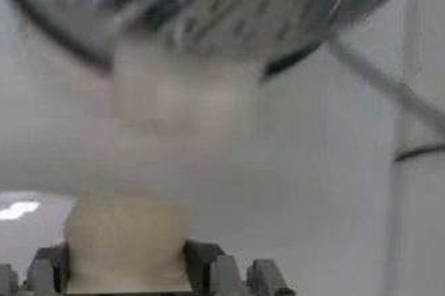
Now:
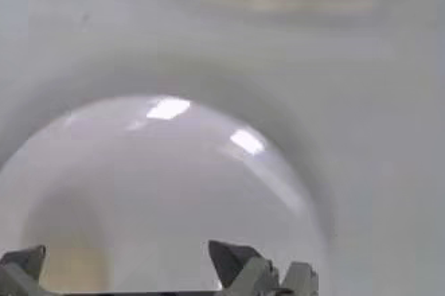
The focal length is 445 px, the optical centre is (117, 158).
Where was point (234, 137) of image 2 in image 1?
hidden
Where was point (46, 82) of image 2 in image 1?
out of view
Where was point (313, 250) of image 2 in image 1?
out of view
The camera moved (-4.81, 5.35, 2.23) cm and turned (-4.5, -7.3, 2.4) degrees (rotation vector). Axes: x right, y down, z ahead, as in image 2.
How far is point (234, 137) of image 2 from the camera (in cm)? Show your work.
In image 1: hidden, so can't triangulate
Depth by eye ≈ 38.6 cm
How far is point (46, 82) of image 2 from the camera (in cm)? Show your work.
In image 1: out of view, so can't triangulate
Depth by eye ≈ 41.5 cm
